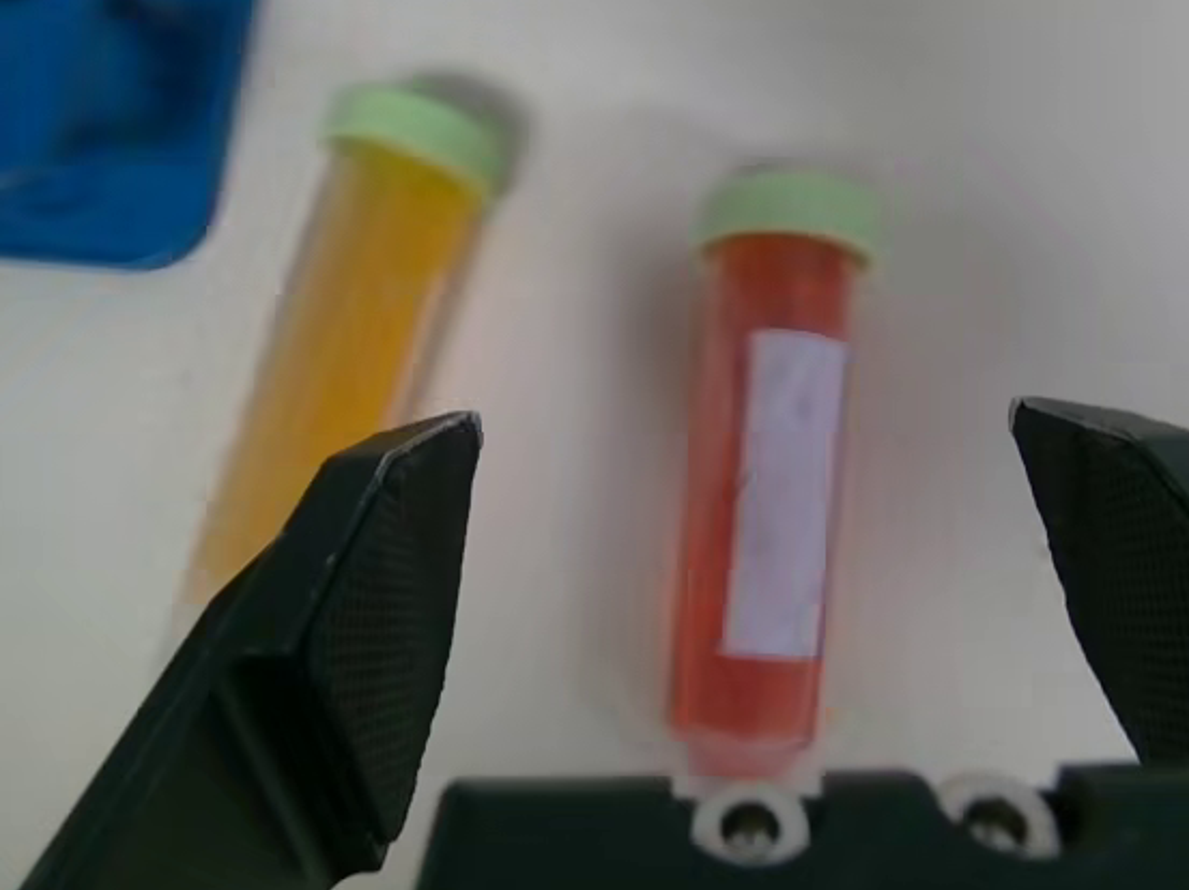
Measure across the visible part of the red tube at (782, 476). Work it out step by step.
True span ~ 2.5 cm
Edges: (691, 466), (832, 482)
Span in pixels = sqrt((832 - 691)**2 + (482 - 466)**2) = 142 px
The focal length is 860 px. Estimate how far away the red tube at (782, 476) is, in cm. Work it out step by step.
Depth = focal length * true span / span in pixels = 860 * 2.5 / 142 = 15.1 cm
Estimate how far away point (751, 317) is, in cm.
15.1
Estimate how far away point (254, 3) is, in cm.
18.6
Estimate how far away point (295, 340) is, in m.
0.164
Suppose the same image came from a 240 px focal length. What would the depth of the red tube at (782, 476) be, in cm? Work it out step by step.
Depth = focal length * true span / span in pixels = 240 * 2.5 / 142 = 4.2 cm
